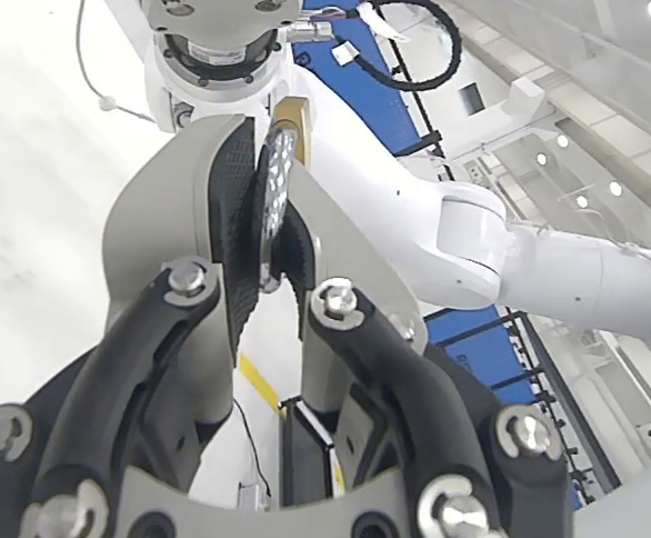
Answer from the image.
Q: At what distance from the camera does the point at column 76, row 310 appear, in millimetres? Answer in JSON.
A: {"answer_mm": 377}
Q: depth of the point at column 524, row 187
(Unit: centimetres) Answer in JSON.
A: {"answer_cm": 648.4}
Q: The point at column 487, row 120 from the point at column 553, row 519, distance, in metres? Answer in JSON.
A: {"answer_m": 7.012}
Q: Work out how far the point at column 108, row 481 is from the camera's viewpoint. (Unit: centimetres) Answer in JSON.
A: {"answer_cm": 6.5}
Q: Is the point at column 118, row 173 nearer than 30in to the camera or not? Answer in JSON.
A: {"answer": true}
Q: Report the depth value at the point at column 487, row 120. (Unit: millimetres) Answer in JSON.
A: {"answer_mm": 6542}
